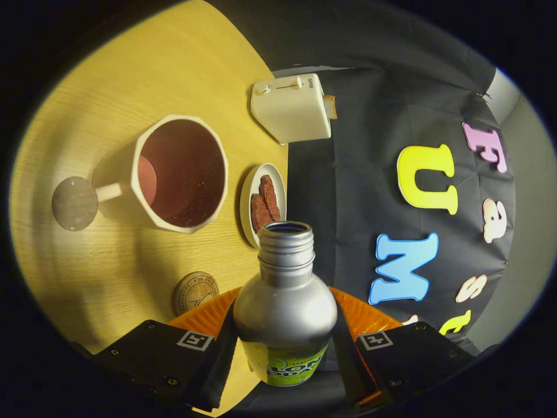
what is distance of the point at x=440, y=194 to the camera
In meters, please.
~0.549 m
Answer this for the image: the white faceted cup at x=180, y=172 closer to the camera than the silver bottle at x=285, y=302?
no
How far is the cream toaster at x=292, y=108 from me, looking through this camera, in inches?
~13.3 in
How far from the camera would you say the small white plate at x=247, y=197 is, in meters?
~0.330 m
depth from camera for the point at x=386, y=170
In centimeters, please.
~61.3 cm
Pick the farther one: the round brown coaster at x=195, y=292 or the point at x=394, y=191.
the point at x=394, y=191
